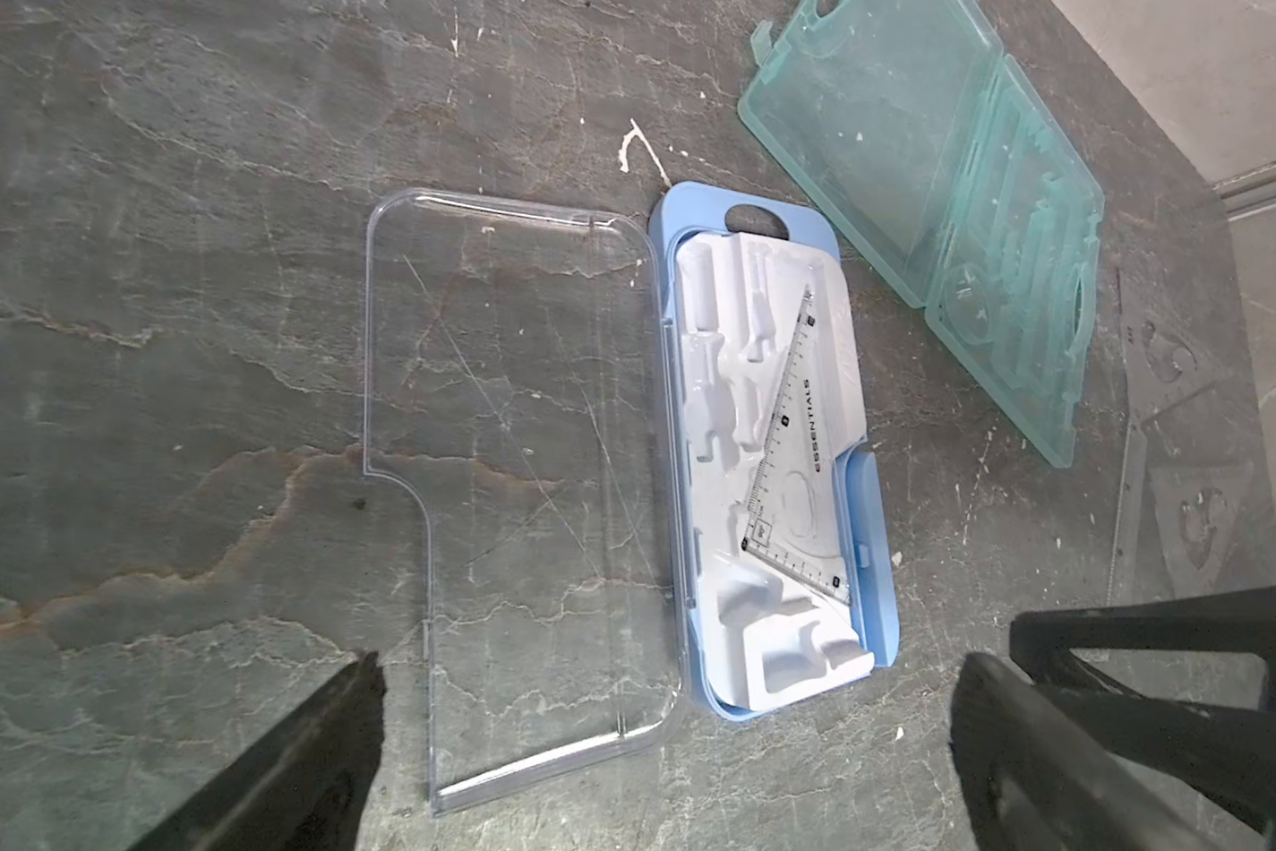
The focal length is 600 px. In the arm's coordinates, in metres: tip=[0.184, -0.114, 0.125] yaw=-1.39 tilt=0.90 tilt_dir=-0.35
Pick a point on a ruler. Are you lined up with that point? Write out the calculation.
Ruler: at (793, 509)
Going straight down, the gripper lands at: (469, 623)
Offset right in the picture ≈ 0.123 m
Offset up in the picture ≈ 0.035 m
Picture right, in the arm's axes = (cos(yaw), sin(yaw)) = (cos(-1.39), sin(-1.39)) = (0.180, -0.984)
Picture up, in the arm's axes = (-sin(yaw), cos(yaw)) = (0.984, 0.180)
Move = offset right × picture right + offset up × picture up = 0.123 × (0.180, -0.984) + 0.035 × (0.984, 0.180) = (0.057, -0.115) m
Goal = tip + move = (0.184, -0.114) + (0.057, -0.115) = (0.241, -0.229) m
Length of the move = √(0.057² + (-0.115)²) = 0.128 m
Lined up (within 0.02 m)? 0.128 ≥ 0.02, so no
